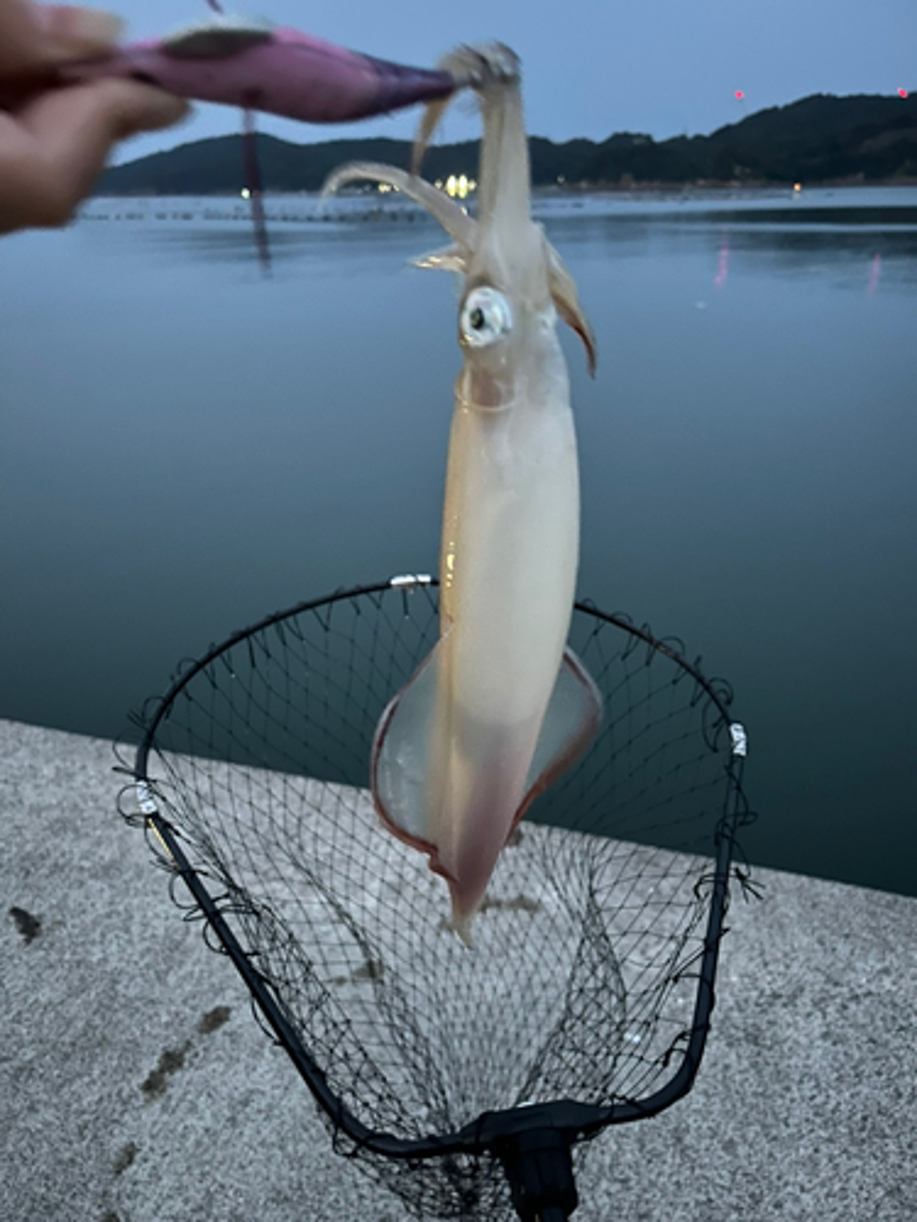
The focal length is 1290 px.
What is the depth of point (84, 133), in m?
0.564
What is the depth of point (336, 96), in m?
0.538
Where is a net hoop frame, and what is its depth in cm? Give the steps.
Location: (522, 1113)
Edges: (125, 771), (707, 1025)
Span in the image = √((707 − 125)² + (1025 − 771)²) = 635 px
Real span ≈ 44.0 cm
Distance = focal length × real span / span in the image = 1290 × 44.0 / 635 = 89.4 cm
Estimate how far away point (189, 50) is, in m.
0.538
